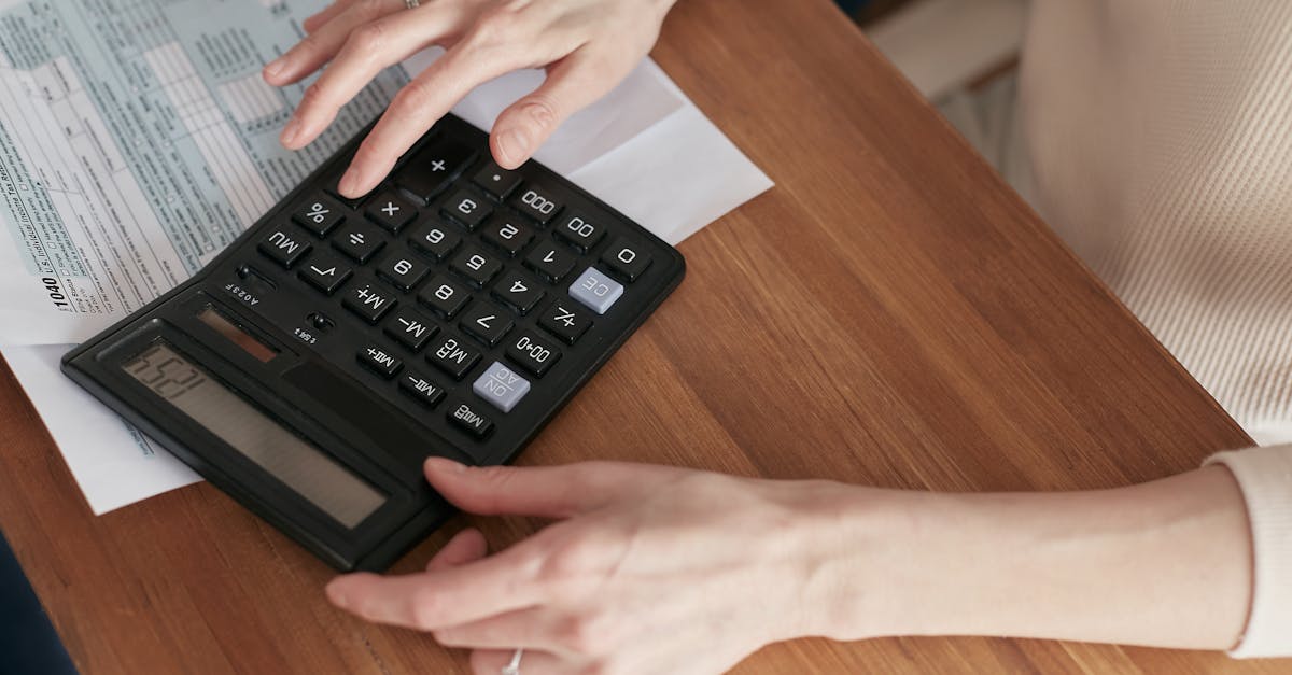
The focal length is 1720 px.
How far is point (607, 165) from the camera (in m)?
0.853
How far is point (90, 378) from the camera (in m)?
0.732
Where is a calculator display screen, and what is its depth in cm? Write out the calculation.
Location: (256, 436)
Opposite edges: (140, 355), (369, 514)
Size in the image = sqrt((369 - 140)^2 + (514 - 355)^2) = 279 px
Physical size ≈ 11.8 cm
Distance from the camera = focal length * physical size / size in the image = 1720 * 11.8 / 279 = 72.7 cm
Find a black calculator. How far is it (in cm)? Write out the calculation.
Location: (383, 339)
Opposite edges: (146, 432), (652, 236)
Size in the image = sqrt((652 - 146)^2 + (432 - 236)^2) = 543 px
Physical size ≈ 23.9 cm
Distance from the camera = focal length * physical size / size in the image = 1720 * 23.9 / 543 = 75.7 cm
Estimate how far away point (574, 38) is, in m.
0.850
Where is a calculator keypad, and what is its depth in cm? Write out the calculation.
Location: (459, 282)
Opposite edges: (261, 255), (621, 301)
Size in the image = sqrt((621 - 261)^2 + (301 - 255)^2) = 363 px
Physical size ≈ 16.4 cm
Distance from the camera = focal length * physical size / size in the image = 1720 * 16.4 / 363 = 77.7 cm
